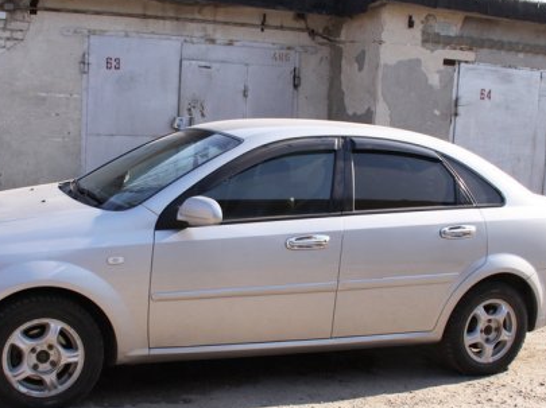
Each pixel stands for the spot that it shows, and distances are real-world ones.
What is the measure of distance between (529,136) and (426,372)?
23.3ft

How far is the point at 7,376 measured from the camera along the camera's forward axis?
425 centimetres

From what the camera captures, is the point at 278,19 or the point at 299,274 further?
the point at 278,19

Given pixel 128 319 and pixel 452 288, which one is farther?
pixel 452 288

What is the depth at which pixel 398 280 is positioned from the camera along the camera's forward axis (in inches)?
201

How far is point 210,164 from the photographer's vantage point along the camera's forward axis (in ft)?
15.7

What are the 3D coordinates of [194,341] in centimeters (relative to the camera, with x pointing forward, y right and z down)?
(466, -46, 80)

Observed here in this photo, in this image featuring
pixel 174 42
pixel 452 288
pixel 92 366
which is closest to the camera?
pixel 92 366

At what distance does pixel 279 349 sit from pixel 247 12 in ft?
22.9

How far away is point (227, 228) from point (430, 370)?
196cm

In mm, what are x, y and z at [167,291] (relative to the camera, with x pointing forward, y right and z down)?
(4518, -596, 497)

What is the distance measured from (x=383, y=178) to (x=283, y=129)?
2.38 ft

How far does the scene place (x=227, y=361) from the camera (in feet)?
18.3

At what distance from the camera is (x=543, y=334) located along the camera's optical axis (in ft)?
22.4

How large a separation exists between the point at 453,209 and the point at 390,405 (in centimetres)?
138

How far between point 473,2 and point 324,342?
7.16m

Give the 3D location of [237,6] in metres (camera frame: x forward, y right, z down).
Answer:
(10.60, -0.46, -2.61)

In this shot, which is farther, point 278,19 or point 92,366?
point 278,19

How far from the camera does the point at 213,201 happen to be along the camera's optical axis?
15.0 feet

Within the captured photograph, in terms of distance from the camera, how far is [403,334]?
525 cm

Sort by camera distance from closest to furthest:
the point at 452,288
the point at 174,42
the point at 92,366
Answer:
the point at 92,366
the point at 452,288
the point at 174,42

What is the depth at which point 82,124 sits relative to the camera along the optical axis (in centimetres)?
1020

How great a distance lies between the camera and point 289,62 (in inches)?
446
